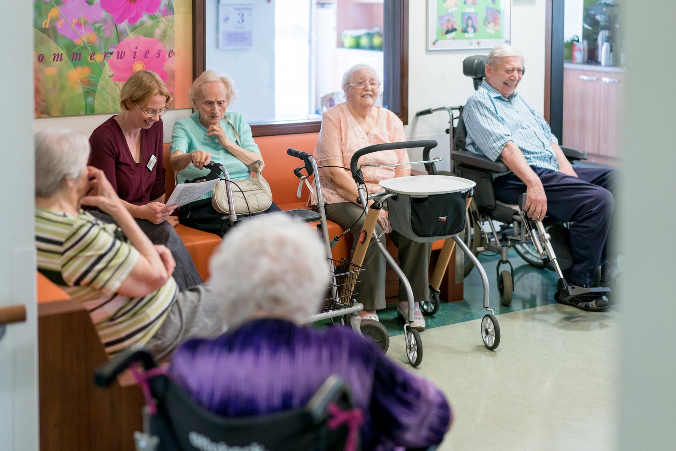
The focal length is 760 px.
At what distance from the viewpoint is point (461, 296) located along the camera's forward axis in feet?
14.3

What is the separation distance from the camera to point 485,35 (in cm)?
525

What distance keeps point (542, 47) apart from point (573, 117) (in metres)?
1.95

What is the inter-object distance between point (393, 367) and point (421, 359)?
1.97 metres

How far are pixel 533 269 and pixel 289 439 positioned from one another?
12.7 feet

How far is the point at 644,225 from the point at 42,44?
324 cm

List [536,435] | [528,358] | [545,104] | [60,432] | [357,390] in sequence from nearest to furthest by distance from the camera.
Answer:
[357,390]
[60,432]
[536,435]
[528,358]
[545,104]

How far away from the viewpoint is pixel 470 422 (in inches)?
114

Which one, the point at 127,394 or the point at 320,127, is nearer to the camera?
the point at 127,394

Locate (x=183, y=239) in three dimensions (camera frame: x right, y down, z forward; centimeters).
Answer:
(-73, 6, 357)

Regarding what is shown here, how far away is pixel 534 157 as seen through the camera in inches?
172

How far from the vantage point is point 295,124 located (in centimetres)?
452

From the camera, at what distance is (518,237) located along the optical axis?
14.1 ft

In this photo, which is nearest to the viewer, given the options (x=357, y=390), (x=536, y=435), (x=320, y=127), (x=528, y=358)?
(x=357, y=390)

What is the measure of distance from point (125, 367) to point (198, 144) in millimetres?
2547

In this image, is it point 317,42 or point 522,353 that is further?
point 317,42

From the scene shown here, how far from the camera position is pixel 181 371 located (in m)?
1.36

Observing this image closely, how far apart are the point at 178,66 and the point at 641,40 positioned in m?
3.17

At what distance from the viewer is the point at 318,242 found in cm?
145

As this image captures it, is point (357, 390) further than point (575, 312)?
No

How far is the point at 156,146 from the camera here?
3.52 m

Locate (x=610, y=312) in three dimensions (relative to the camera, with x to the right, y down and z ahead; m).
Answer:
(1.47, 0.47, 4.07)

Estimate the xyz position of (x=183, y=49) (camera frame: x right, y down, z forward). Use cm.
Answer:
(-84, -96, 412)
